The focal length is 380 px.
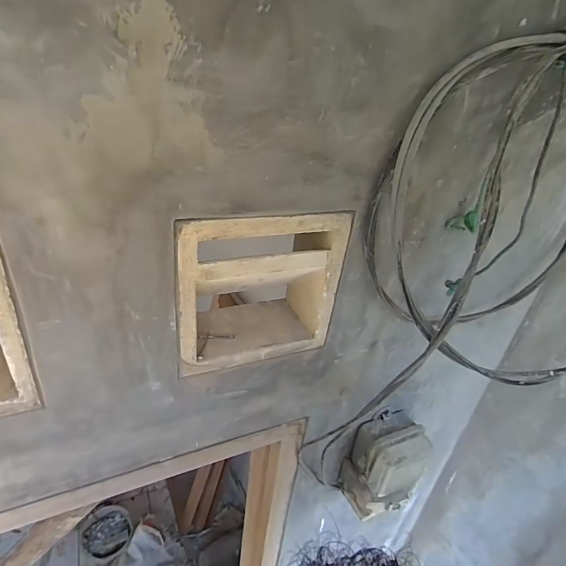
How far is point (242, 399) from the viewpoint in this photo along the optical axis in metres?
0.526

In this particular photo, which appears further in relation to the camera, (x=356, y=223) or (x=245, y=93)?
(x=356, y=223)

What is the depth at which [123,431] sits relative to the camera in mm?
463

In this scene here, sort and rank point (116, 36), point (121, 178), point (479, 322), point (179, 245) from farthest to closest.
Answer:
point (479, 322) → point (179, 245) → point (121, 178) → point (116, 36)

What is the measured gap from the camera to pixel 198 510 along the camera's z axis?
2320 mm

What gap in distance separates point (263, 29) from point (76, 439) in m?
0.467

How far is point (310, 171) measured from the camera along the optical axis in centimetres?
37.6

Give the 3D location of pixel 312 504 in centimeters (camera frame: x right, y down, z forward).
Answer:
(6.2, 46.4, 78.8)

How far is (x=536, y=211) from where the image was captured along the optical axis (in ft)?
1.902

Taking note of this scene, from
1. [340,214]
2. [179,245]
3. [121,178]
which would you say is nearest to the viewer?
[121,178]

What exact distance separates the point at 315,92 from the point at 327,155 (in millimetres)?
60

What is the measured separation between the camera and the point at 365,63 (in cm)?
33.8

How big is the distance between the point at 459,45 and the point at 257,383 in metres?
0.451

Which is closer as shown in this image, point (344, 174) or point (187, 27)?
point (187, 27)

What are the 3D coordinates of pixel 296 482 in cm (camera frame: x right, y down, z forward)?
(2.5, 38.1, 71.7)

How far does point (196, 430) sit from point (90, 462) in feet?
0.437

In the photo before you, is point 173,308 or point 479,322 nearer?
point 173,308

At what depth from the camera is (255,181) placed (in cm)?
35.7

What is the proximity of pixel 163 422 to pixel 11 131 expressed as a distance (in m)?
0.362

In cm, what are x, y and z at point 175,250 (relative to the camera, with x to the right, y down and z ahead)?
(-10.3, -3.1, 36.3)

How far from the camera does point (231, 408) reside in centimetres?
52.6

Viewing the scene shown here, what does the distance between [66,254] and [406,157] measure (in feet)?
1.072

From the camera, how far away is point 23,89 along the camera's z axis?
254mm
